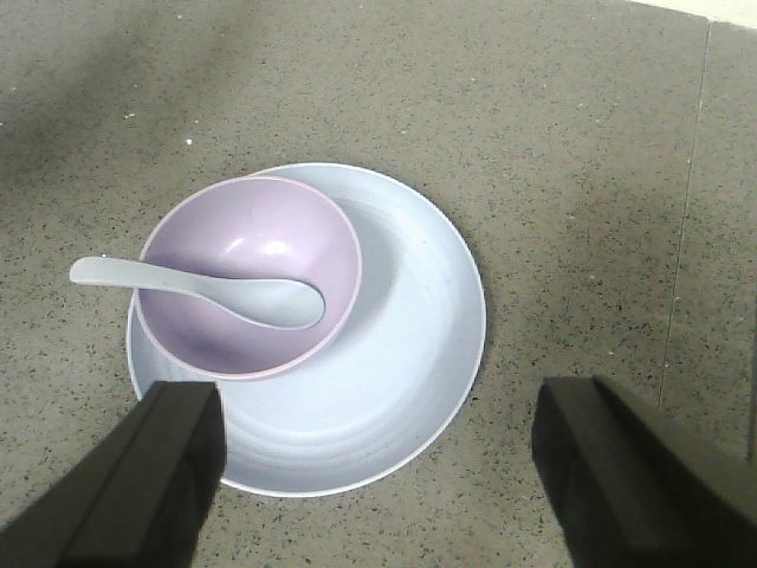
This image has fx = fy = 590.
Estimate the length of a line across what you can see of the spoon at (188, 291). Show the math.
Physical size: about 15.1 cm
Edges: (70, 277), (325, 309)
Size in the image = sqrt((325 - 70)^2 + (309 - 277)^2) = 257 px
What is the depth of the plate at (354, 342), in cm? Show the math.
Physical size: about 21.5 cm
Edges: (327, 493), (384, 175)
Size in the image = sqrt((384 - 327)^2 + (493 - 175)^2) = 323 px
Distance from the camera = focal length * physical size / size in the image = 590 * 21.5 / 323 = 39.3 cm
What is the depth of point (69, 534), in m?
0.070
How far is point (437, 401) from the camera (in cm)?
35.4
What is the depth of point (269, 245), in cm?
40.4
